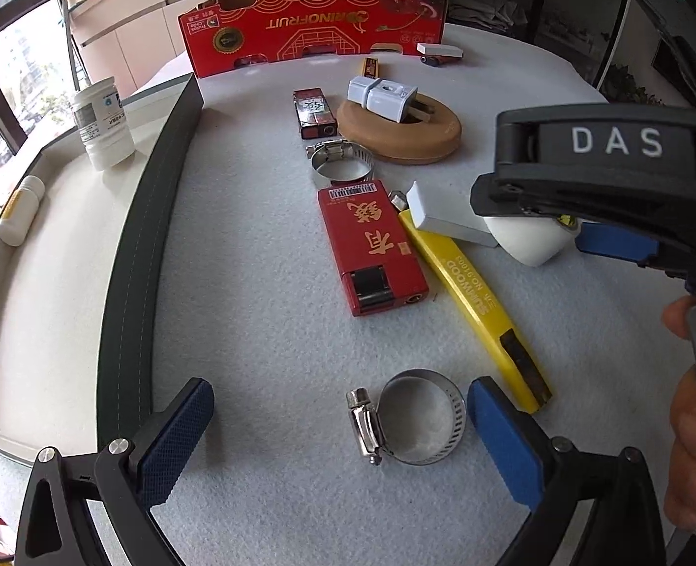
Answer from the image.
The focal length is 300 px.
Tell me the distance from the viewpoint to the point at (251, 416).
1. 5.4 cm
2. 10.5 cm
2. 10.5 cm
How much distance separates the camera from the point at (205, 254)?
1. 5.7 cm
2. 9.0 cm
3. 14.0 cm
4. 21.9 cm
3. 14.0 cm
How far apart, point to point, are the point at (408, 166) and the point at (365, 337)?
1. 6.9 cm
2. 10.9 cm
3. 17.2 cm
2. 10.9 cm
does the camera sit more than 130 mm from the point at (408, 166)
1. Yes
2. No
1. Yes
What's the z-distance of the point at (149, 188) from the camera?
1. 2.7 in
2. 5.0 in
2. 5.0 in
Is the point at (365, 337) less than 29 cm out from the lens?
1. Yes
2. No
1. Yes
